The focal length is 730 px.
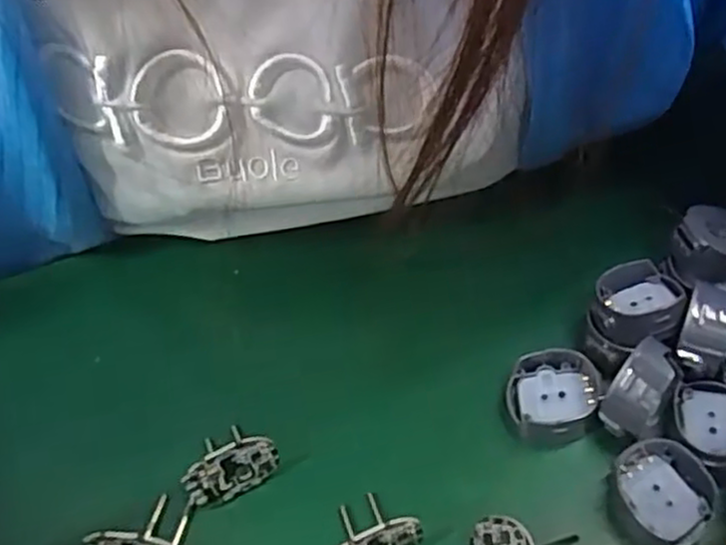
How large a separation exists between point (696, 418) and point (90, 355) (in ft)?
0.630

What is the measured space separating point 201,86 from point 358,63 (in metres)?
0.050

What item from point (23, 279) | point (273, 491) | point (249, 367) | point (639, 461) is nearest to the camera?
point (639, 461)

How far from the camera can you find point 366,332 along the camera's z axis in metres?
0.241

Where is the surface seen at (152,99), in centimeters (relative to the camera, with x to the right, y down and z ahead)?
(-5.8, -4.9, 22.2)

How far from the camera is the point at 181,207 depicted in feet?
0.820

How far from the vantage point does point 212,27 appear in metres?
0.213

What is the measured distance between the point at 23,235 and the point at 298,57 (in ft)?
0.390

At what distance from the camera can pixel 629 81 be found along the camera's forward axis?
0.711ft

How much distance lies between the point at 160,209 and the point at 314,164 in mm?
54

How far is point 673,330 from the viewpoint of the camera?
20.9 cm

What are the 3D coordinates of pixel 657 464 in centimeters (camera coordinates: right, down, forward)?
(8.3, 5.5, 19.7)

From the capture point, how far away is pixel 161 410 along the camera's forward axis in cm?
24.3

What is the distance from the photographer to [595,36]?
0.205 meters

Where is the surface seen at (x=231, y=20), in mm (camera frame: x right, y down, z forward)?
(-35, -70, 211)

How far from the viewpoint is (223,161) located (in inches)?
9.27

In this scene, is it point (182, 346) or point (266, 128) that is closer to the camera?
point (266, 128)

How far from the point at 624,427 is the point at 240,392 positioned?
0.117m

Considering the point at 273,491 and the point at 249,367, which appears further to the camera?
the point at 249,367

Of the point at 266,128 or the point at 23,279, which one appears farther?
the point at 23,279

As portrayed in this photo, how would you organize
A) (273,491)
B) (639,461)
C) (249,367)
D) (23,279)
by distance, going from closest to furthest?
(639,461) < (273,491) < (249,367) < (23,279)

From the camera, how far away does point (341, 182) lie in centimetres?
23.6

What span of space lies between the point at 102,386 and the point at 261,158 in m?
0.088
